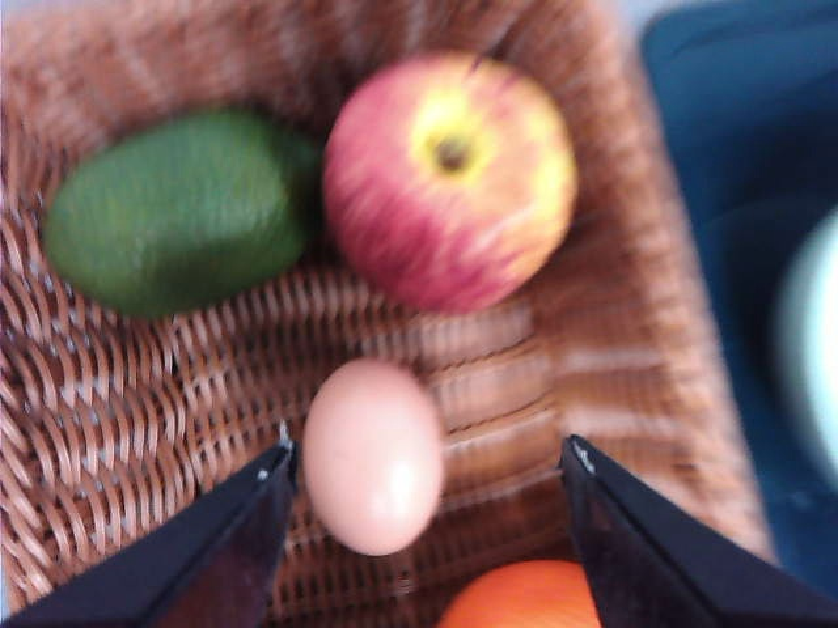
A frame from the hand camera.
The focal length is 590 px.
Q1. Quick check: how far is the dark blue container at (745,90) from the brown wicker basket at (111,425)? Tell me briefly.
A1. Close to 25.5cm.

